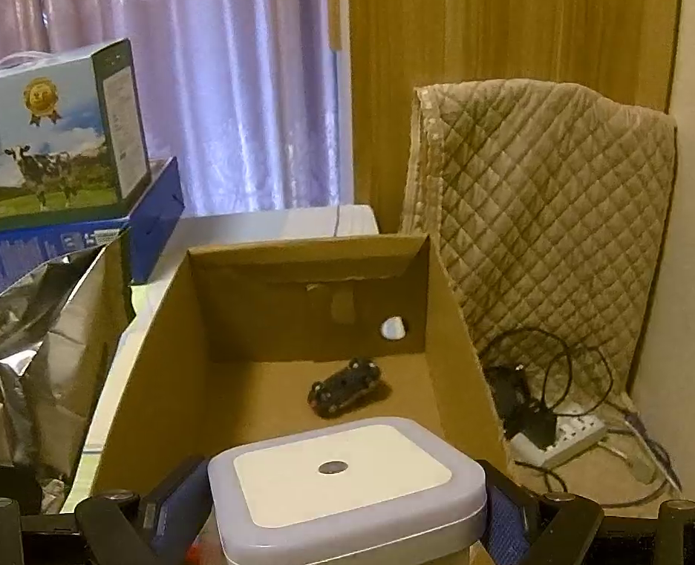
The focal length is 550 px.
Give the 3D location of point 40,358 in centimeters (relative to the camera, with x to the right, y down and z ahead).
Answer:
(-9.9, 2.3, 16.0)

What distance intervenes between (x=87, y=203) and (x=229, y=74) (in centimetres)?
102.7

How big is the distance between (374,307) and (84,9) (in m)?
1.464

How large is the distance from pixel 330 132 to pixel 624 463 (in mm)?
1205

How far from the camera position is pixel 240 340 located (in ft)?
1.722

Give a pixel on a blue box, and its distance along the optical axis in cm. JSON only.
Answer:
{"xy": [18, 258], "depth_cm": 64.9}

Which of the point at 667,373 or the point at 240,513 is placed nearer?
the point at 240,513

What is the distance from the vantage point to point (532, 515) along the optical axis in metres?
0.092

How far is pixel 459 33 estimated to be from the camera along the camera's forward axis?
28.27 inches

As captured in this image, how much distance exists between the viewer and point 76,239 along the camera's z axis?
640mm

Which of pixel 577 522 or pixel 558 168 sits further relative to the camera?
pixel 558 168

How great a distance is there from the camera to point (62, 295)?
167 mm

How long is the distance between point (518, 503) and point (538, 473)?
77.6 centimetres

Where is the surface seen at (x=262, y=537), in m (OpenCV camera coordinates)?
(-0.016, 0.047, 0.094)

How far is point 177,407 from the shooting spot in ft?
1.341

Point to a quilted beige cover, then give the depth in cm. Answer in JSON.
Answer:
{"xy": [555, 194], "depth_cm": 78.0}

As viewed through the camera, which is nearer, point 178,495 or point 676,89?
point 178,495

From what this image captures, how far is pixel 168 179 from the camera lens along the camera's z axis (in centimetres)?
78.7

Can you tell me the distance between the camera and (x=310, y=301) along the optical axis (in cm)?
50.1
